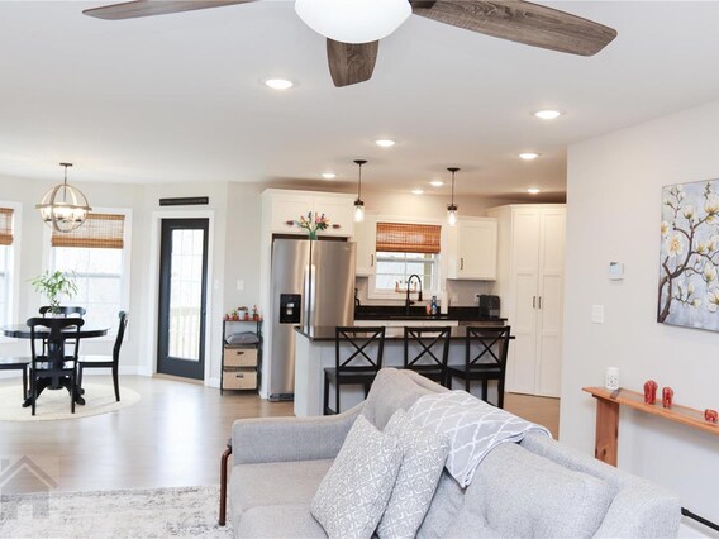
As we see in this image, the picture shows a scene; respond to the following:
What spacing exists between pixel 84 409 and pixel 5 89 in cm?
334

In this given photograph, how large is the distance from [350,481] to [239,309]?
5138 millimetres

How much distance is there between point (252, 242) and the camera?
725 centimetres

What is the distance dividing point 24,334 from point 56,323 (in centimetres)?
31

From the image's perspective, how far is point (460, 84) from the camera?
3.17m

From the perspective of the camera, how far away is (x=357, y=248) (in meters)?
7.19

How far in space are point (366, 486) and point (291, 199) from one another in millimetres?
4797

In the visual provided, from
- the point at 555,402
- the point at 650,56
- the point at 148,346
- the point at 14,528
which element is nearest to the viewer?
the point at 650,56

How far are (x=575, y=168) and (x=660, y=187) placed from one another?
829 millimetres

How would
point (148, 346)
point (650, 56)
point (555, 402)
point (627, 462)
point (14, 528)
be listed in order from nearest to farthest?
point (650, 56)
point (14, 528)
point (627, 462)
point (555, 402)
point (148, 346)

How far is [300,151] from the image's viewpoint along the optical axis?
517cm

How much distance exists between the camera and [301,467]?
113 inches

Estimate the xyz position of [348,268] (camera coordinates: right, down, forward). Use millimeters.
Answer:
(-116, -7, 6537)

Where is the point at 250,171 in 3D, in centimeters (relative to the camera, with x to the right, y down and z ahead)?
(-116, -104, 639)

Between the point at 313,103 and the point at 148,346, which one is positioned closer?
the point at 313,103

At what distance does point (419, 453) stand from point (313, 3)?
1.51m

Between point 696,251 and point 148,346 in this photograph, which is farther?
point 148,346

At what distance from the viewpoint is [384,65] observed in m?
2.92

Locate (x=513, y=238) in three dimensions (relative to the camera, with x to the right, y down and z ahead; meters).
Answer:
(1.85, -0.37, 7.17)

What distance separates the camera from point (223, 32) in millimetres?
2601

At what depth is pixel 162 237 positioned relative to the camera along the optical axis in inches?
308

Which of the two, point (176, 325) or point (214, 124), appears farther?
point (176, 325)

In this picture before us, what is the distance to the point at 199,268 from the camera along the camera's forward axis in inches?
299
